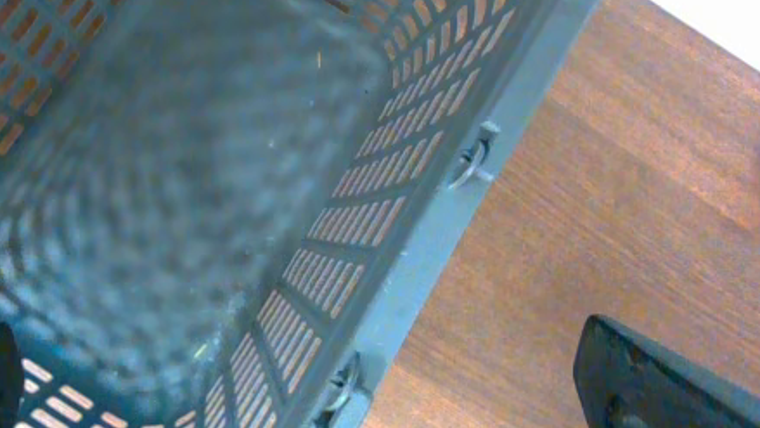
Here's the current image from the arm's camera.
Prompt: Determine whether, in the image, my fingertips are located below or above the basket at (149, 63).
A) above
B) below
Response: B)

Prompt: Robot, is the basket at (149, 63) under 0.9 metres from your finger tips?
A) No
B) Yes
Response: B)

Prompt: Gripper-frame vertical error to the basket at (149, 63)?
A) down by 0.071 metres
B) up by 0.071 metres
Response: A)

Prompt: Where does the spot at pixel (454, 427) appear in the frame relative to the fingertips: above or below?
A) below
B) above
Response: A)

